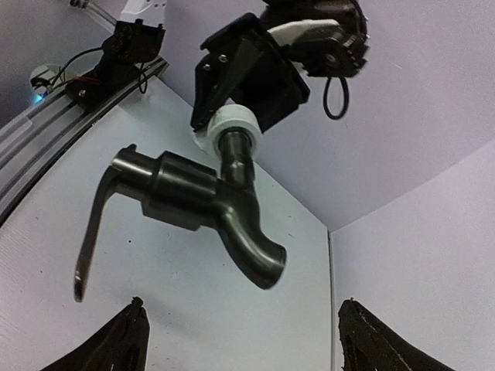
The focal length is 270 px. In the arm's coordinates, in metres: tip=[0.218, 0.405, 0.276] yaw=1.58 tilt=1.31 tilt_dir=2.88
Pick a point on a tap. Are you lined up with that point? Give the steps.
Tap: at (193, 196)
Spot straight below the gripper: (78, 339)
Error right in the image ≈ -0.030 m (measured in the arm's xy plane; from this camera angle, the point appears right of the landing spot)
Error up in the image ≈ 0.045 m
Image right, in the arm's axes = (cos(yaw), sin(yaw)) = (cos(1.58), sin(1.58)) = (-0.009, 1.000)
Image up, in the arm's axes = (-sin(yaw), cos(yaw)) = (-1.000, -0.009)
Move = error right · image right + error up · image up = -0.030 · (-0.009, 1.000) + 0.045 · (-1.000, -0.009) = (-0.045, -0.030) m
New position = tip + move = (0.218, 0.405) + (-0.045, -0.030) = (0.173, 0.375) m
Distance to move = √((-0.045)² + (-0.030)²) = 0.054 m
Lined up (within 0.02 m)? 0.054 ≥ 0.02, so no
